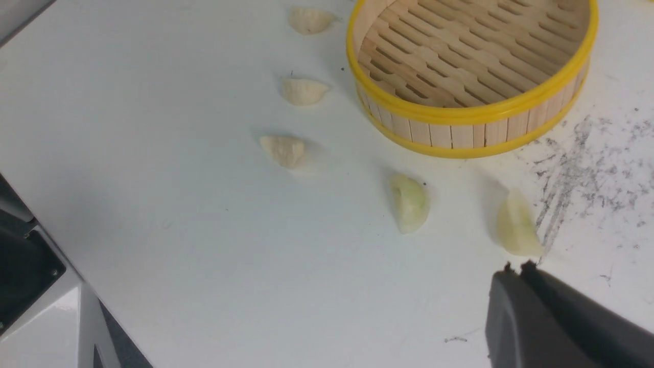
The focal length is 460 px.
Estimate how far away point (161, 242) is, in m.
0.480
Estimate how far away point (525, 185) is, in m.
0.403
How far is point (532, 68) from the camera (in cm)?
41.8
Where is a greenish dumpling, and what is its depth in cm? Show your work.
Pixel: (517, 224)
Opposite edges: (505, 198), (523, 256)
Apparent size = sqrt((523 - 505)^2 + (256 - 198)^2) = 61 px
Actual size ≈ 4.7 cm
Distance from the camera = focal length * actual size / apparent size = 460 * 4.7 / 61 = 35.4 cm
